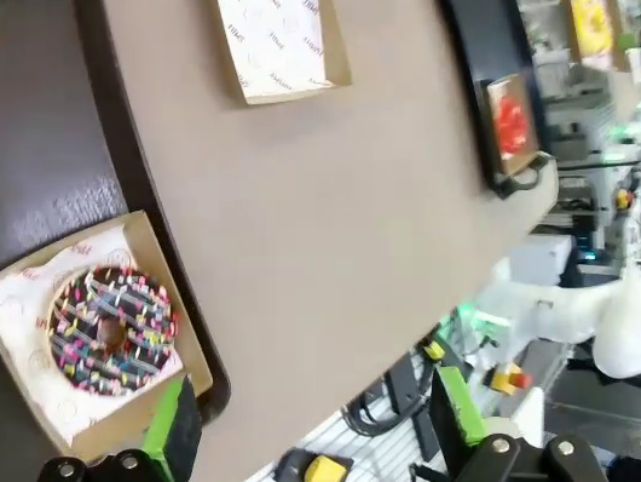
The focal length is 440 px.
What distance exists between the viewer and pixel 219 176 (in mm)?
358

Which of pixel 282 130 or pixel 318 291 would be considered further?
pixel 318 291

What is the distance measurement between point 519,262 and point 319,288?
79.37 inches

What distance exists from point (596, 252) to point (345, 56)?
2346mm

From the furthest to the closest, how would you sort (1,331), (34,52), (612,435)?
1. (612,435)
2. (34,52)
3. (1,331)

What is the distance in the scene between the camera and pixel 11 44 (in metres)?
0.235

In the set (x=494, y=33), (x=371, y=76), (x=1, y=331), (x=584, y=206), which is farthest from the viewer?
(x=584, y=206)

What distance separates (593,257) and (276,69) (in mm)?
2414

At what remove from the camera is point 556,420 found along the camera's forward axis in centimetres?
284.6

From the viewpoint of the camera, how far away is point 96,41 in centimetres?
26.2

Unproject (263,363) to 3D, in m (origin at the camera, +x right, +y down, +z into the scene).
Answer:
(-0.053, 0.114, 0.394)

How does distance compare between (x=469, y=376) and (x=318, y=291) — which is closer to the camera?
(x=318, y=291)

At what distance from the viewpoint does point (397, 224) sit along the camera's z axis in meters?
0.508

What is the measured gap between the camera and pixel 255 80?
372mm

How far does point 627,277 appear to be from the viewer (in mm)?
724

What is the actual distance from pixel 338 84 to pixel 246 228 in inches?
6.85

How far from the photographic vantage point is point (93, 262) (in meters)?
0.270

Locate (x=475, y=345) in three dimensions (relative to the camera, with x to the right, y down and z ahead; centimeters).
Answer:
(33.7, 22.6, 89.2)

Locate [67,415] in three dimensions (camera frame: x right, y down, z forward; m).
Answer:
(-0.174, 0.120, 0.249)

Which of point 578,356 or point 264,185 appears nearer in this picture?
point 264,185

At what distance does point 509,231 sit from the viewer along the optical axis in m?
0.710

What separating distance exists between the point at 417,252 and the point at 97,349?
390 millimetres

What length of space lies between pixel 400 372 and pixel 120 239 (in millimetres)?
593
